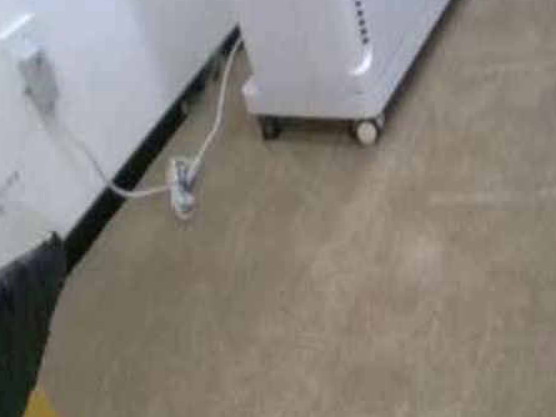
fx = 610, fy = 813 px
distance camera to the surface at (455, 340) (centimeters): 88
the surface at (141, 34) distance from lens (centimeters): 156
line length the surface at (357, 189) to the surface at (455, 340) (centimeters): 37
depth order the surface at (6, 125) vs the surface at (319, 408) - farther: surface at (6, 125)
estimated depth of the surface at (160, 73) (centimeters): 161
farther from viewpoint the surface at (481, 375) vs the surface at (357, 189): surface at (357, 189)
